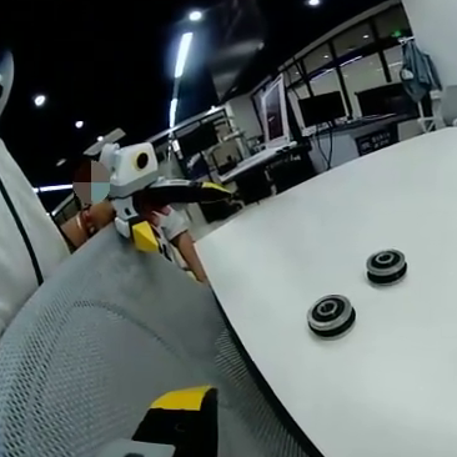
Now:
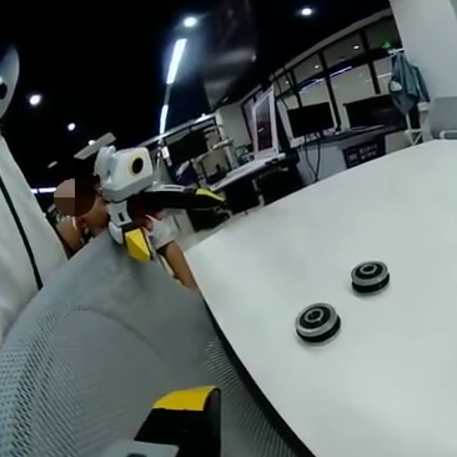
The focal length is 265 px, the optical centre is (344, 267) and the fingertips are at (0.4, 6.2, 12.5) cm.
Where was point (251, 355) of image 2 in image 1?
[261, 349]
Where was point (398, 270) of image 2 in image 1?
[416, 259]
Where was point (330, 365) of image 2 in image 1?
[343, 359]
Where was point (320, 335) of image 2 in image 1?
[333, 329]
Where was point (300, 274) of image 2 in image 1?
[312, 263]
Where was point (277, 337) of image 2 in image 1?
[289, 331]
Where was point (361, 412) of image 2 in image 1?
[375, 411]
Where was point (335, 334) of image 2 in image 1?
[349, 328]
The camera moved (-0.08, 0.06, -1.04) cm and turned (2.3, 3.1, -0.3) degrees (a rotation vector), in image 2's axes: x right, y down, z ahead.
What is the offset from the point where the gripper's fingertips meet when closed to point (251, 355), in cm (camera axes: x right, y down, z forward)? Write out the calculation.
Match in image 1: (261, 349)
Lens distortion: too large to triangulate
Depth by eye ≈ 25.0 cm
Right of the camera ≈ -9.6 cm
Down from the camera ≈ 9.0 cm
Offset = (right, down, depth) - fingertips = (-9.6, 9.0, 25.0) - (0.4, 6.2, 12.5) = (-10.0, 2.8, 12.5) cm
Between the fingers? no
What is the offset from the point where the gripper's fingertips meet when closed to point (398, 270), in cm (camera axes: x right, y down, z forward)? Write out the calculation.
Match in image 1: (416, 259)
Lens distortion: small
With the camera's turn undone = (416, 259) rotated by (-2.3, -3.1, 0.3) degrees = (401, 270)
Disparity in x = 401 - 398 = 3 px, too small to triangulate
Depth by eye ≈ 31.3 cm
Right of the camera = (x - centre x) × depth / focal length = (398 - 344) × 31.3 / 265 = 6.4 cm
Down from the camera = (y - centre y) × depth / focal length = (270 - 267) × 31.3 / 265 = 0.4 cm
Offset = (right, down, depth) - fingertips = (6.4, 0.4, 31.3) - (0.4, 6.2, 12.5) = (6.0, -5.8, 18.8) cm
Between the fingers? no
